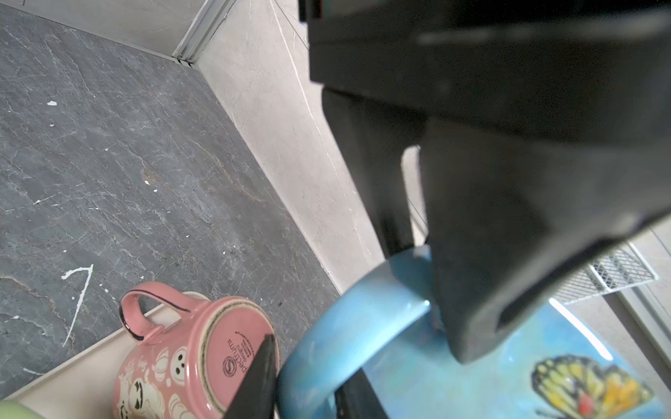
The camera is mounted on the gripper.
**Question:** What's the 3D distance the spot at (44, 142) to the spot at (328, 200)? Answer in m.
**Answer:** 0.446 metres.

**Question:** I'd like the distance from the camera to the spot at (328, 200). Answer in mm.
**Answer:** 575 millimetres.

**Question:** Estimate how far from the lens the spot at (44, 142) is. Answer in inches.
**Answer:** 9.6 inches.

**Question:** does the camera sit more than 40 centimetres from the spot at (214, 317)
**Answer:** Nope.

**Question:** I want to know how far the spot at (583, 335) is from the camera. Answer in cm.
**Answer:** 8.3 centimetres.

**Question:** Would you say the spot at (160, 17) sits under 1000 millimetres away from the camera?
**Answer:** Yep.

